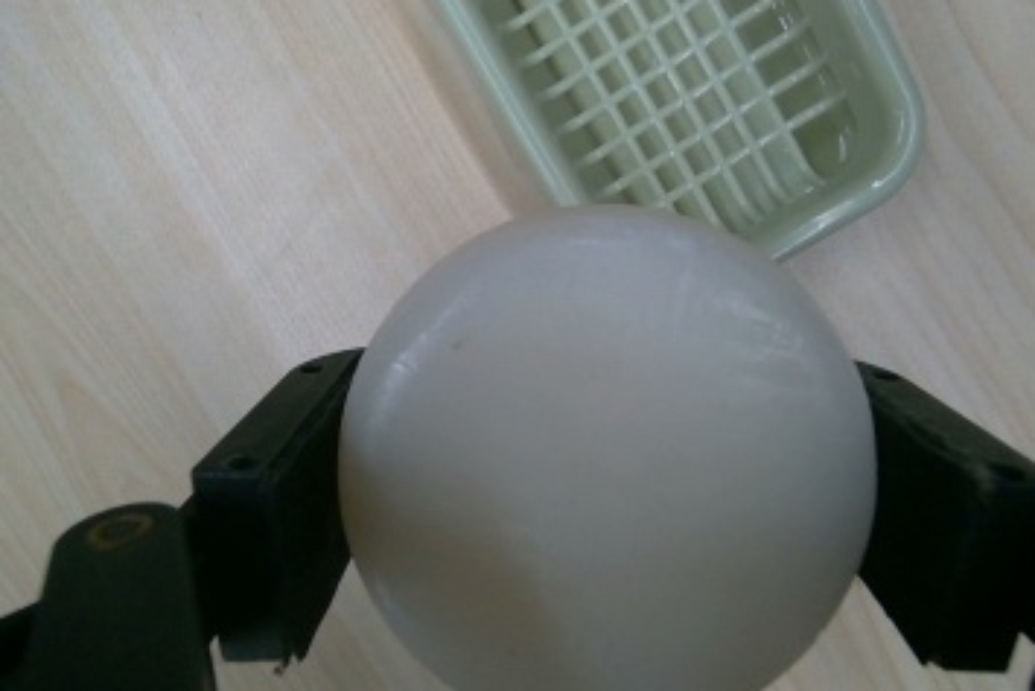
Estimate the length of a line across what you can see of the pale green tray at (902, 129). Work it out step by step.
True size ≈ 9.6 cm
Opposite edges: (511, 125), (922, 125)
Apparent size = 922 − 511 = 411 px
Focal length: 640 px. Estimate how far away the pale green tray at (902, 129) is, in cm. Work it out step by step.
Distance = focal length × true size ÷ apparent size = 640 × 9.6 ÷ 411 = 14.9 cm
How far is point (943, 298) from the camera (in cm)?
18.3
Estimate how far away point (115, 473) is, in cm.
20.4
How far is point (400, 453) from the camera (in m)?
0.07
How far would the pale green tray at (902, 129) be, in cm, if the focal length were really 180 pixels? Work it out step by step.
Distance = focal length × true size ÷ apparent size = 180 × 9.6 ÷ 411 = 4.2 cm
